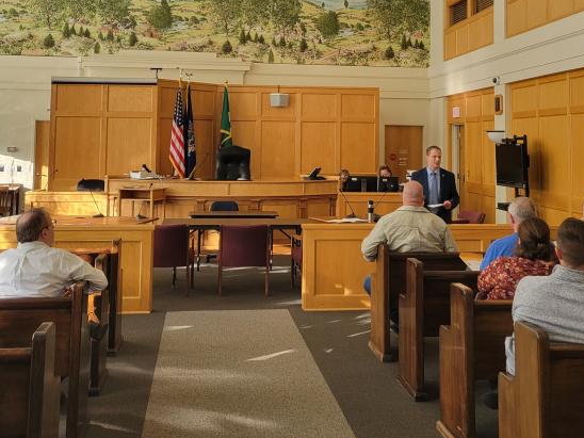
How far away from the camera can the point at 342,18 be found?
14.5 meters

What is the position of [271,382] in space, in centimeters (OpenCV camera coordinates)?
(-13, 107, 431)

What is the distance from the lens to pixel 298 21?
47.3 ft

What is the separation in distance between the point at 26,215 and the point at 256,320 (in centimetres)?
284

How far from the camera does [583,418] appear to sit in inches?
91.0

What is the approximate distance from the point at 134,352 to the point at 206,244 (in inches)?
193

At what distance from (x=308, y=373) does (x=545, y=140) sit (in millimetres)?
6371

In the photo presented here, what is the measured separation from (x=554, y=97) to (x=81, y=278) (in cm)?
750

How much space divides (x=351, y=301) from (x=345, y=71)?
29.6 feet

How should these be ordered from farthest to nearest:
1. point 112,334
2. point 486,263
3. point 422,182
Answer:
point 422,182
point 112,334
point 486,263

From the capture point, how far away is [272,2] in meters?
14.3

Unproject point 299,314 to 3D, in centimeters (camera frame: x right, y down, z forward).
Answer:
(8, 91, 628)

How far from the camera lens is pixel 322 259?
21.3ft

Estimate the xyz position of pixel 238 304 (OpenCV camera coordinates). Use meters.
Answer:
(-0.55, 0.88, 6.77)

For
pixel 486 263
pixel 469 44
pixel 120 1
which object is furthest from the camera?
pixel 120 1

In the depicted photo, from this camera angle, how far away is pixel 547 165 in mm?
9303

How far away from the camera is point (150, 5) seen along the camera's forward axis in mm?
14019

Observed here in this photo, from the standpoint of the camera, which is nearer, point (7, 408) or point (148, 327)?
point (7, 408)

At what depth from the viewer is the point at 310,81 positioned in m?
14.4

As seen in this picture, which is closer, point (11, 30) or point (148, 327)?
point (148, 327)

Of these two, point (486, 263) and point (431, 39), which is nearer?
point (486, 263)

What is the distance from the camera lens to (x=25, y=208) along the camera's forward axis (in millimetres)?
12922

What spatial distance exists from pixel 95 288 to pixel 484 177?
914 centimetres
